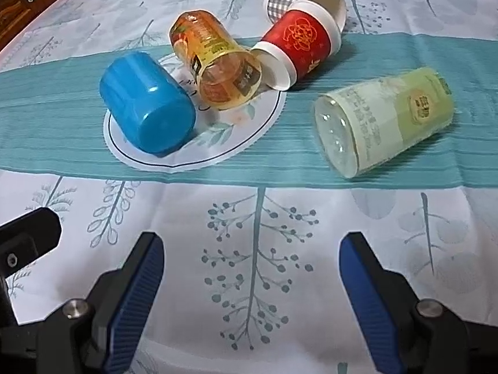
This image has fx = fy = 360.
- Does the blue cup at (151, 109) measure less than 3 cm from side to side?
- no
- Quick check: the red paper cup at (302, 38) wider than 3 cm?
- yes
- If you stretched a string from the red paper cup at (302, 38) straight to the blue cup at (151, 109), how long would it be? Round it.
- Around 15 cm.
